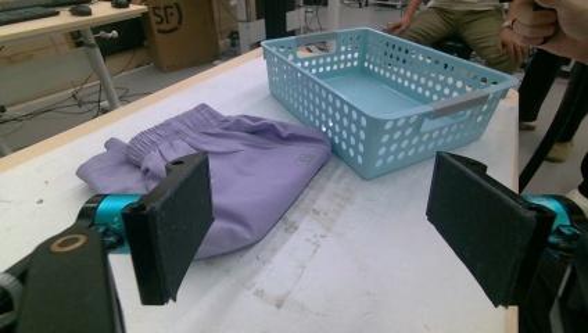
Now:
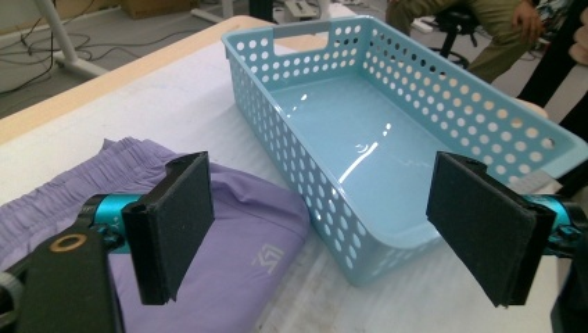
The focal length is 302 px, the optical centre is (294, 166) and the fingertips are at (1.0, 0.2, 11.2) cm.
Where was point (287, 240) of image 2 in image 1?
[316, 152]
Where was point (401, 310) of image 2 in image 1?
[399, 190]
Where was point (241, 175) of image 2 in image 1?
[282, 122]
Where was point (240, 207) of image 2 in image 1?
[281, 141]
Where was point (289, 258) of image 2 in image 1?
[318, 161]
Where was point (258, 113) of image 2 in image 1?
[290, 88]
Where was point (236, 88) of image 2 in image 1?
[271, 78]
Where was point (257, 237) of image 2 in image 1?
[294, 153]
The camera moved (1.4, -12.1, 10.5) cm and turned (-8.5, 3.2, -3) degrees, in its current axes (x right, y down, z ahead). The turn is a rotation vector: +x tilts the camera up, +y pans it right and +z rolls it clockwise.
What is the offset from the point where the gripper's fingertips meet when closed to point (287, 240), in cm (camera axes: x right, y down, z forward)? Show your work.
Same point in image 1: (316, 152)
Lens distortion: small
Without the rotation = (316, 152) rotated by (8.5, -3.2, 3) degrees = (301, 107)
Parallax in y = 107 - 240 = -133 px
Pixels from centre = 107 - 166 = -59 px
Depth = (focal length * move down - pixels from centre * move ahead) / parallax = (302 * (-12.1) - (-59) * 10.5) / (-133) = (-3654.2 - (-619.5)) / (-133) = -3034.7 / (-133) = 22.8 cm
Right of the camera = (x - centre x) * depth / focal length = (287 - 294) * 22.8 / 302 = -0.5 cm
Down from the camera = (y - centre y) * depth / focal length = (240 - 166) * 22.8 / 302 = 5.6 cm
From the fingertips = (right, down, depth) - fingertips = (-0.5, 5.6, 22.8) - (1.0, 0.2, 11.2) = (-1.5, 5.4, 11.6) cm
If I closed now, would that point be between the fingertips? no
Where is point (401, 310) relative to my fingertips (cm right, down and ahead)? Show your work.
Same point in image 1: (399, 190)
Lens distortion: small
Without the rotation = (399, 190) rotated by (8.5, -3.2, 3) degrees = (380, 150)
Parallax in y = 150 - 310 = -160 px
Pixels from centre = 150 - 166 = -16 px
Depth = (focal length * move down - pixels from centre * move ahead) / parallax = (302 * (-12.1) - (-16) * 10.5) / (-160) = (-3654.2 - (-168)) / (-160) = -3486.2 / (-160) = 21.8 cm
Right of the camera = (x - centre x) * depth / focal length = (401 - 294) * 21.8 / 302 = 7.7 cm
Down from the camera = (y - centre y) * depth / focal length = (310 - 166) * 21.8 / 302 = 10.4 cm
From the fingertips = (right, down, depth) - fingertips = (7.7, 10.4, 21.8) - (1.0, 0.2, 11.2) = (6.7, 10.2, 10.6) cm
If I closed now, would that point be between the fingertips? no
